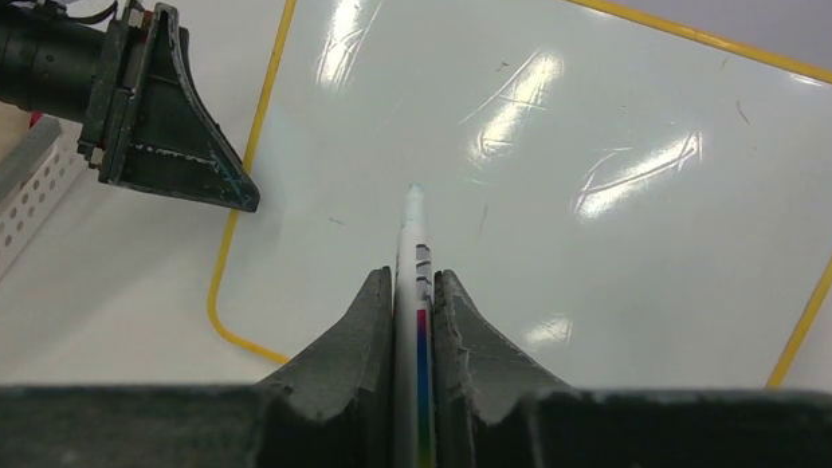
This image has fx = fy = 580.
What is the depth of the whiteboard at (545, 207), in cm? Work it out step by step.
Real size ≈ 34.1 cm
Opposite edges: (256, 120), (824, 291)
Size in the image = √((824 − 256)² + (291 − 120)²) = 593 px
Depth = focal length × real size ÷ size in the image = 580 × 34.1 ÷ 593 = 33.4 cm
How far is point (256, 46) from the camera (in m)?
0.665
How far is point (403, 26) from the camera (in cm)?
34.4
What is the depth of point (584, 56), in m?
0.320
